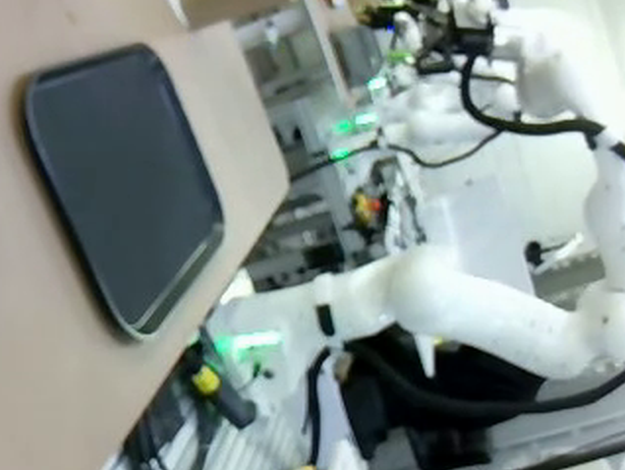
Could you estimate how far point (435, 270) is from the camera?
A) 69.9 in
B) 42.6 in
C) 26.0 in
B
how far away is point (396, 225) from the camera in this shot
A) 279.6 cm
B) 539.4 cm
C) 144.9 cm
A
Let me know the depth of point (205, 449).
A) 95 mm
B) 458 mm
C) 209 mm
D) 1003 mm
D
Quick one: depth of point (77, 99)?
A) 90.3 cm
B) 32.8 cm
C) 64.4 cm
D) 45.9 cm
C
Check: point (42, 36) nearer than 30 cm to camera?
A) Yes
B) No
B
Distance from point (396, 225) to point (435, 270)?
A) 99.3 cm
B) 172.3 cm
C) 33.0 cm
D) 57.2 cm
B
